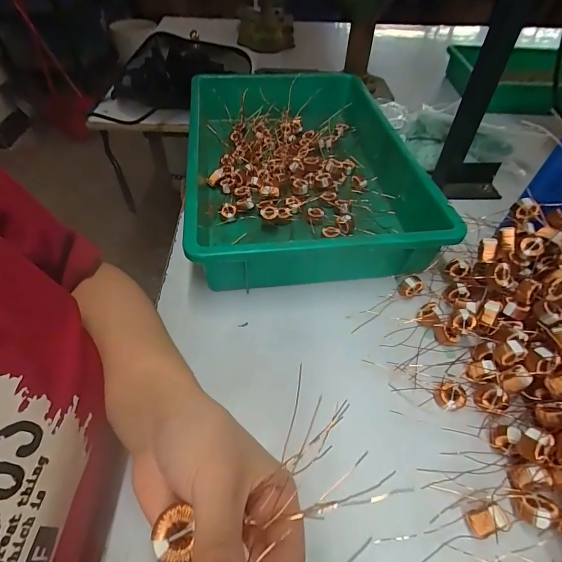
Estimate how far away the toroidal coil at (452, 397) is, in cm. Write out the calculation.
Opposite edges: (433, 395), (466, 395)
Actual size ≈ 3.0 cm
Size in the image = 466 - 433 = 33 px
Focal length ≈ 350 px
Depth = focal length × actual size / size in the image = 350 × 3.0 / 33 = 31.8 cm
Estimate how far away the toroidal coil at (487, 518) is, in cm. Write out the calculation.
Opposite edges: (467, 528), (505, 512)
Actual size ≈ 2.9 cm
Size in the image = √((505 - 467)² + (528 - 512)²) = 41 px
Depth = focal length × actual size / size in the image = 350 × 2.9 / 41 = 24.8 cm
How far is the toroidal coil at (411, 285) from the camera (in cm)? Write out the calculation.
Opposite edges: (397, 288), (423, 288)
Actual size ≈ 2.9 cm
Size in the image = 423 - 397 = 26 px
Depth = focal length × actual size / size in the image = 350 × 2.9 / 26 = 39.0 cm
